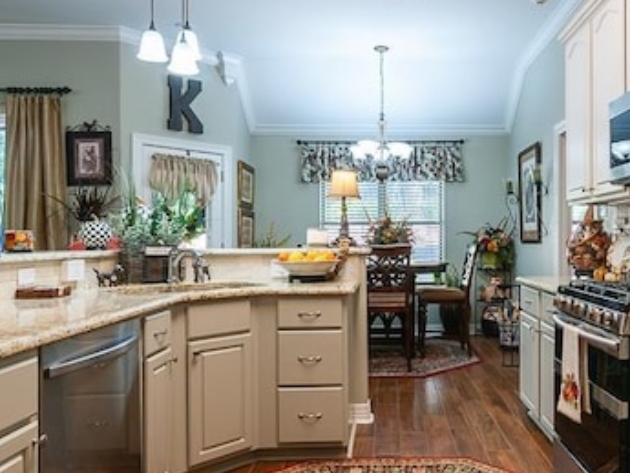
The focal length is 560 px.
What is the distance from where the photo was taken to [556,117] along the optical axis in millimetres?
4480

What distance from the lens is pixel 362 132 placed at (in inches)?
277

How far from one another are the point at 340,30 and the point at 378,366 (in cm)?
295

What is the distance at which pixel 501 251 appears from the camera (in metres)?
6.00

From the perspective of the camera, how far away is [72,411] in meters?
1.75

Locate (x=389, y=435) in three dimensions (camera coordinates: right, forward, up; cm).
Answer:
(44, 313, -114)

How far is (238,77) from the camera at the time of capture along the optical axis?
19.9ft

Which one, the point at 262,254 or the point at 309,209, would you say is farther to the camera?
the point at 309,209

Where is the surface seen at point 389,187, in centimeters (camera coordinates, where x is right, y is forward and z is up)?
(98, 697, 62)

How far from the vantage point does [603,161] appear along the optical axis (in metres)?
2.73

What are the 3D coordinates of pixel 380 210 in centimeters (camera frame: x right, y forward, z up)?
(86, 699, 32)

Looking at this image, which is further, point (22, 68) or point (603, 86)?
point (22, 68)

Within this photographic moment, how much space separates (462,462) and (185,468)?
1.31m

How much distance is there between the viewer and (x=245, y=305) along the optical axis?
2.78 metres

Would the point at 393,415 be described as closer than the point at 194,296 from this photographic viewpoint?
No

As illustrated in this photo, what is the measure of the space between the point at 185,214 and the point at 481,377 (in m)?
2.64

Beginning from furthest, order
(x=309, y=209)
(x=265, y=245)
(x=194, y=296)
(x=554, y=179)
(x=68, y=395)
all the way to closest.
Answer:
(x=309, y=209), (x=265, y=245), (x=554, y=179), (x=194, y=296), (x=68, y=395)

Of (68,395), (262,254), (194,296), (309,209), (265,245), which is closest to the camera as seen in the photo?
(68,395)

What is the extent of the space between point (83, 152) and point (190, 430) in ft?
10.6

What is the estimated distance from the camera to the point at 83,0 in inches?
178

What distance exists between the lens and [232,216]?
5.98 metres

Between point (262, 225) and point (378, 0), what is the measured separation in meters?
3.54

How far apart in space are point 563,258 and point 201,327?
118 inches
